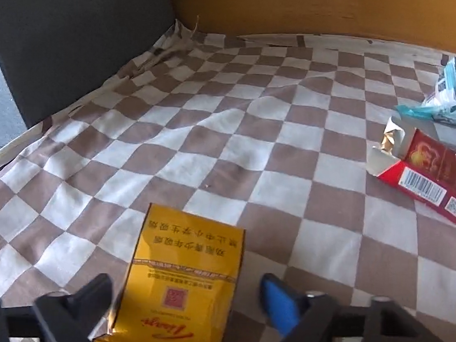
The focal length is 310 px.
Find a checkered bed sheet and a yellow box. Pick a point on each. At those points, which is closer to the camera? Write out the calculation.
Checkered bed sheet: pixel (256, 135), depth ≈ 26.5 cm
Yellow box: pixel (171, 311), depth ≈ 12.4 cm
Comparison: 12.4 < 26.5
Answer: yellow box
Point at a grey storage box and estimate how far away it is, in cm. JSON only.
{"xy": [23, 7], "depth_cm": 25.9}
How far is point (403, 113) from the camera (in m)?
0.254
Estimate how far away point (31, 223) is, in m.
0.230
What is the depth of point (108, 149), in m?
0.293
